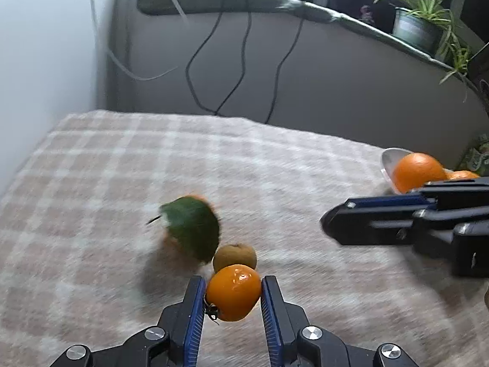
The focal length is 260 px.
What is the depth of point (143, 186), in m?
0.22
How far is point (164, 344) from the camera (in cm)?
7.5
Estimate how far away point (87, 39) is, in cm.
32.4
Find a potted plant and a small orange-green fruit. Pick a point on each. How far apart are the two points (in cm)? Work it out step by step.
Potted plant: pixel (410, 29), depth ≈ 47.0 cm
Small orange-green fruit: pixel (234, 287), depth ≈ 10.9 cm
Difference in the image plane ≈ 74.9 cm
Depth difference = 47.0 − 10.9 = 36.1 cm
Distance = √(difference in the image plane² + depth difference²) = √(74.9² + 36.1²) = 83.1 cm
